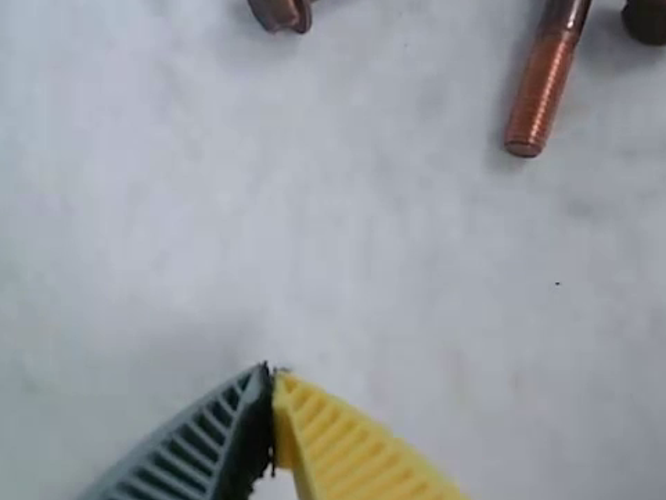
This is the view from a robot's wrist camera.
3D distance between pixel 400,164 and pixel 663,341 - 7.1cm.
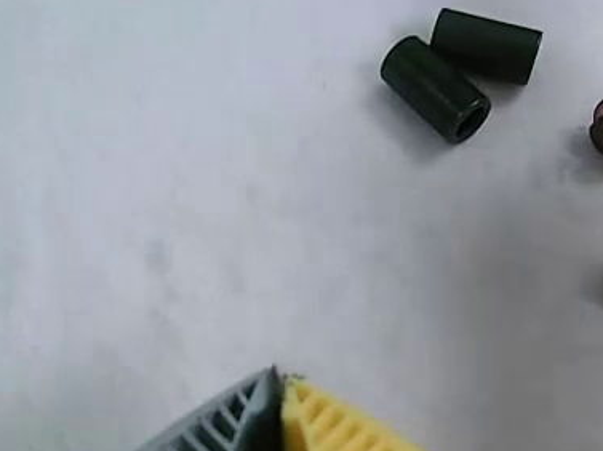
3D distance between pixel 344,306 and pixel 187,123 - 8.0cm.
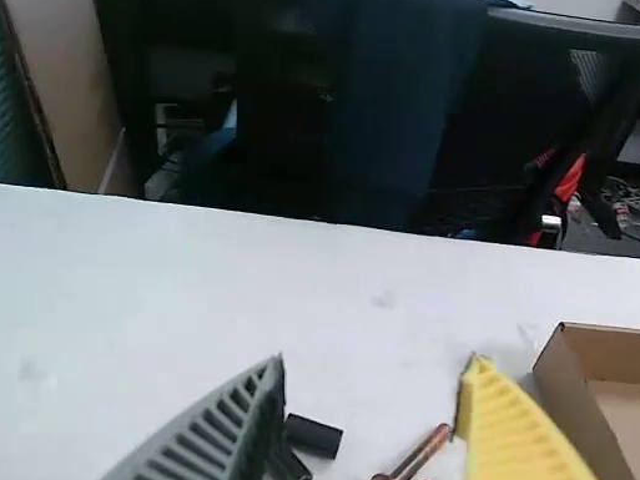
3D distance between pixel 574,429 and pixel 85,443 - 28.5cm.
